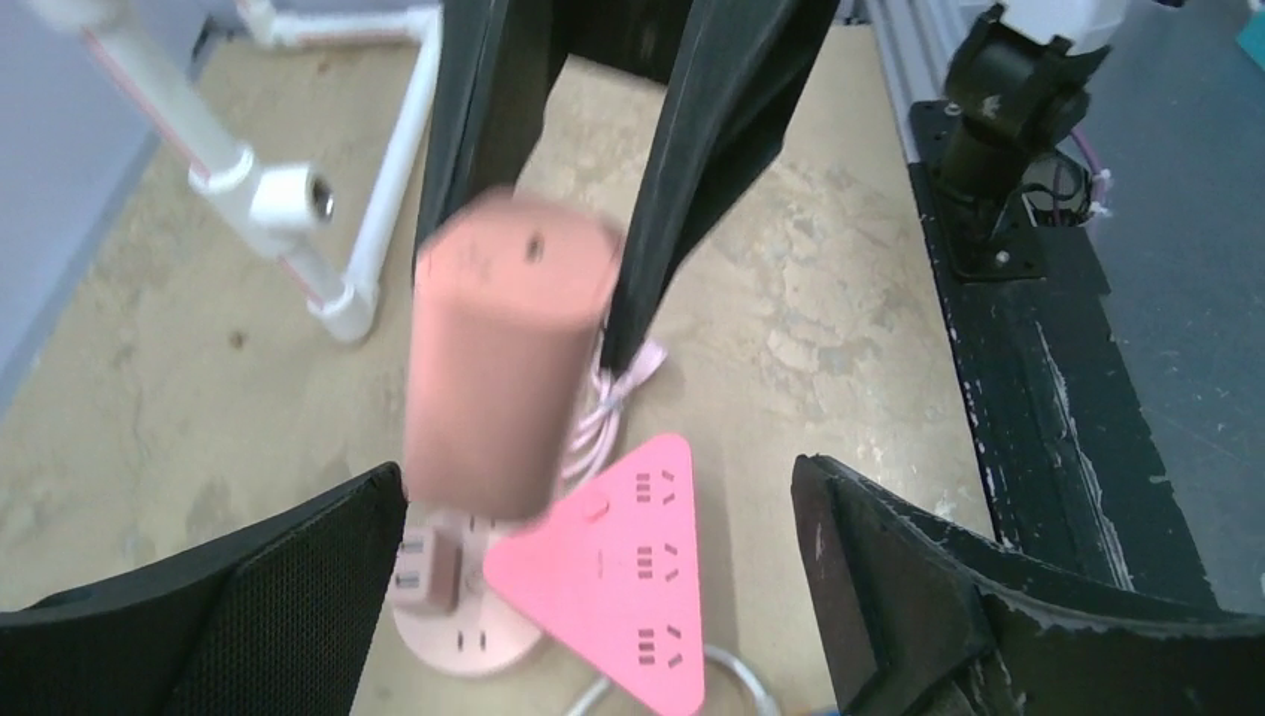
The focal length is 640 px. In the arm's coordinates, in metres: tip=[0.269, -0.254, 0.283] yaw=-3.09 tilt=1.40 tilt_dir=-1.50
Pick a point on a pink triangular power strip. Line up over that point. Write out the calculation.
Pink triangular power strip: at (594, 573)
Going straight down, the gripper lands at: (608, 468)
Offset right in the picture ≈ -0.033 m
Offset up in the picture ≈ 0.026 m (measured in the arm's xy plane; from this camera angle, the point appears below the landing spot)
Picture right, in the arm's axes = (cos(yaw), sin(yaw)) = (cos(-3.09), sin(-3.09)) = (-0.999, -0.052)
Picture up, in the arm's axes = (-sin(yaw), cos(yaw)) = (0.052, -0.999)
Move = offset right * picture right + offset up * picture up = -0.033 * (-0.999, -0.052) + 0.026 * (0.052, -0.999) = (0.034, -0.024) m
New position = tip + move = (0.269, -0.254) + (0.034, -0.024) = (0.303, -0.278) m
Length of the move = sqrt(0.034^2 + (-0.024)^2) = 0.042 m
Lined up before moving (within 0.02 m)? 0.042 >= 0.02, so no
